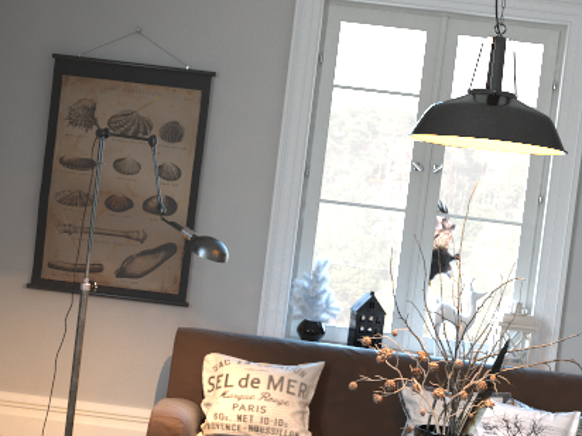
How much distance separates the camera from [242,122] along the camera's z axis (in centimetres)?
604

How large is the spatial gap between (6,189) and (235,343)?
147cm

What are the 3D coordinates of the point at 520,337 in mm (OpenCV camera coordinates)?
(1074, 562, 5845)

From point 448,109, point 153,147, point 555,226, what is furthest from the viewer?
point 555,226

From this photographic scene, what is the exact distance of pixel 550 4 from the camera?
598 cm

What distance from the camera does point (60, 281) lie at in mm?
6038

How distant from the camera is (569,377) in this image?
5.43 meters

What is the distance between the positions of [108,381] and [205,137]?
4.18 ft

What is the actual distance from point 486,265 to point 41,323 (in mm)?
2175

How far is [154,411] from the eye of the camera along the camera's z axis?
4.95 m

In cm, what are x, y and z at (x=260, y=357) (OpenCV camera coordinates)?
(-13, 61, 543)

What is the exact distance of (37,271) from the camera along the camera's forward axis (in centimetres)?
605

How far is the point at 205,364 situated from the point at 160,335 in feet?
2.47

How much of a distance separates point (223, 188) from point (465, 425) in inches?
95.9

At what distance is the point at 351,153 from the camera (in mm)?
6071

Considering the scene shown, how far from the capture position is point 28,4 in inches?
239

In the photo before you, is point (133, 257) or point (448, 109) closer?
point (448, 109)

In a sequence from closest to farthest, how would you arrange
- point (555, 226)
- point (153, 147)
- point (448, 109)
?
point (448, 109), point (153, 147), point (555, 226)

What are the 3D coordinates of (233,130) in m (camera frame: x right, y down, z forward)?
(-0.28, -0.42, 6.05)

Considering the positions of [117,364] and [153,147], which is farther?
[117,364]

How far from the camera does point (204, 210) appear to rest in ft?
19.8

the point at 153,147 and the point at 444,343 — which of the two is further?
the point at 444,343

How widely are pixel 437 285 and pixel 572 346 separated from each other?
709 millimetres
